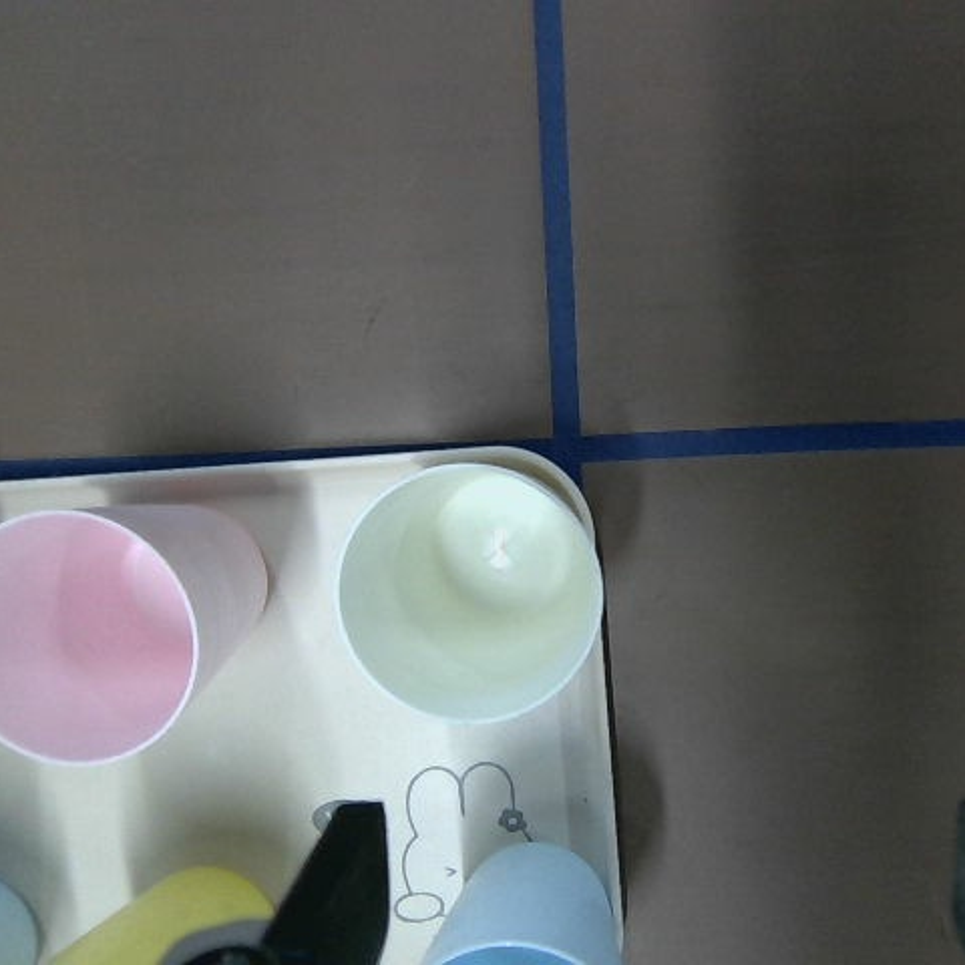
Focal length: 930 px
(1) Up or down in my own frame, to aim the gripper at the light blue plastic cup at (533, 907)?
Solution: Down
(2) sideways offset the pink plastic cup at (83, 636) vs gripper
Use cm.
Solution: Left 19.4 cm
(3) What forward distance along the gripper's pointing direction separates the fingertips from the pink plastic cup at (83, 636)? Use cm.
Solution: 15.8 cm
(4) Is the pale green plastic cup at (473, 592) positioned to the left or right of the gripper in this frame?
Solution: Left
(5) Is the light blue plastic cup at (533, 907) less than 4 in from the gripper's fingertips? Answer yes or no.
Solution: No
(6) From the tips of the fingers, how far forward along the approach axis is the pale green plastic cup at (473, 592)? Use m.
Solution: 0.192 m
